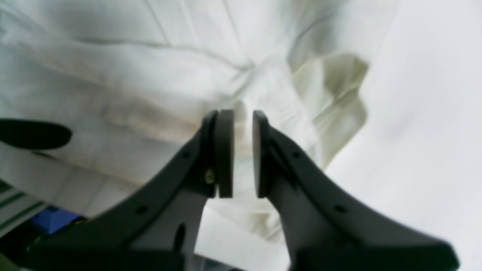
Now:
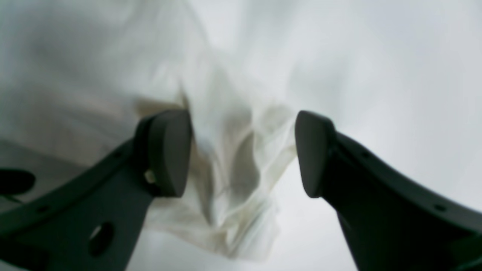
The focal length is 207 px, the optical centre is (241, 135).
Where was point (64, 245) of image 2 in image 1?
on the gripper
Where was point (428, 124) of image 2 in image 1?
out of view
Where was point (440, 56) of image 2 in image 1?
out of view
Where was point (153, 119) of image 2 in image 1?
on the gripper
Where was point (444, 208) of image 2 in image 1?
on the gripper
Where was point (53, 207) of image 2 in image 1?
on the gripper
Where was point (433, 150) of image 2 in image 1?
out of view
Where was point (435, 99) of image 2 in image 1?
out of view
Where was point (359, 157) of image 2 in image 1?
on the gripper
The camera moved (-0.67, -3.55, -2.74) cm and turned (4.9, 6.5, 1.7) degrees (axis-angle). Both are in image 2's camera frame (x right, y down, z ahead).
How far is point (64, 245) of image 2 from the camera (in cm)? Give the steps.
In image 1: it moves with the camera, so can't triangulate
Estimated depth: about 5.1 cm
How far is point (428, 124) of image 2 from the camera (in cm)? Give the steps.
In image 1: out of view, so can't triangulate
Estimated depth: about 21.1 cm
